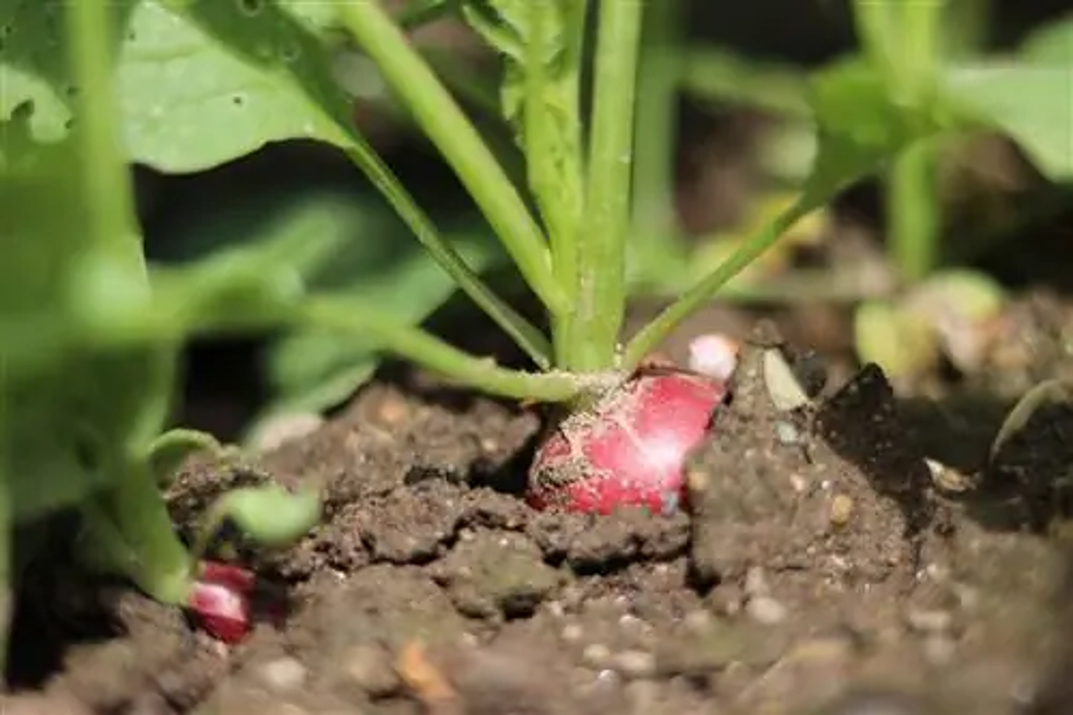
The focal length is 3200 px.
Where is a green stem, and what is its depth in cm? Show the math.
Position in the image: (436, 353)
Opposite edges: (303, 305), (571, 398)
Apparent size = sqrt((571 - 303)^2 + (398 - 305)^2) = 284 px
Real size: about 3.4 cm
Distance from the camera = focal length * real size / apparent size = 3200 * 3.4 / 284 = 38.3 cm
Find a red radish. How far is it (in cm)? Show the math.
Position in the image: (627, 445)
Opposite edges: (531, 503), (724, 385)
Apparent size = sqrt((724 - 531)^2 + (503 - 385)^2) = 226 px
Real size: about 2.9 cm
Distance from the camera = focal length * real size / apparent size = 3200 * 2.9 / 226 = 41.1 cm
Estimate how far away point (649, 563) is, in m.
0.397
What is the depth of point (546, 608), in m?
0.390
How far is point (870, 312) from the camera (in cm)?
48.5
